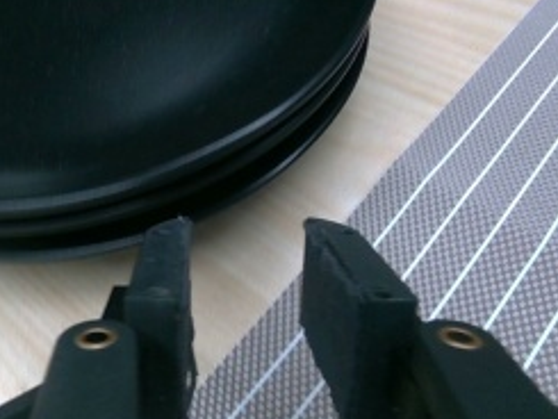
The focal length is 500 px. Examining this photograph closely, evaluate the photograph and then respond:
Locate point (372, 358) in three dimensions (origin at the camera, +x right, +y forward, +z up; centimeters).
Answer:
(1.4, 7.6, -2.2)

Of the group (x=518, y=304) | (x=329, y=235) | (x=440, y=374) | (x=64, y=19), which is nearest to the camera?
(x=440, y=374)

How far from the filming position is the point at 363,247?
0.297ft

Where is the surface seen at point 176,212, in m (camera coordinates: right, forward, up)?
(-0.028, 0.134, -0.001)

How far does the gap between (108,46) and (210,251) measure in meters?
0.103

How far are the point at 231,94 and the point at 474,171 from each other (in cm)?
8.8

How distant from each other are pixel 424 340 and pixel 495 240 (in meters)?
0.103

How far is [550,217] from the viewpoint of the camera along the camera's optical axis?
169 millimetres

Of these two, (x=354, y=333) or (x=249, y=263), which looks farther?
(x=249, y=263)

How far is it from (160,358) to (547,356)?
115 millimetres

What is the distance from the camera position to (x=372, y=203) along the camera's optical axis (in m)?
0.171

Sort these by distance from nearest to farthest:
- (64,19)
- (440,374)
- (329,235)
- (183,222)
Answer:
(440,374), (329,235), (183,222), (64,19)

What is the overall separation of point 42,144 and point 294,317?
10.6cm

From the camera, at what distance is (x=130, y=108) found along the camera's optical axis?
18.0 cm

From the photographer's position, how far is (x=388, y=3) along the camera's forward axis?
234 mm

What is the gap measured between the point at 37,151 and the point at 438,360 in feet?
0.486

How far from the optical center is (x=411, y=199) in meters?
0.172

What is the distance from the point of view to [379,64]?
0.691 ft

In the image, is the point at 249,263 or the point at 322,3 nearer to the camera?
the point at 249,263

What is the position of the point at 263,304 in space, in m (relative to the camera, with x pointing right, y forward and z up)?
(-0.005, 0.150, -0.029)

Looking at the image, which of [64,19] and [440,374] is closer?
[440,374]

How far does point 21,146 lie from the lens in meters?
0.165

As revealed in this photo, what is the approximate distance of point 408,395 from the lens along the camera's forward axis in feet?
0.243
